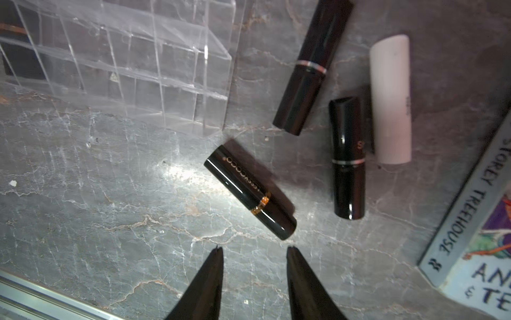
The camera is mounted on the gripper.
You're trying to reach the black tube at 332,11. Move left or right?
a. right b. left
a.
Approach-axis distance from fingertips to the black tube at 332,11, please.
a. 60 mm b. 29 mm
a.
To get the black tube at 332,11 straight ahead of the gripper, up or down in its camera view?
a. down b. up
b.
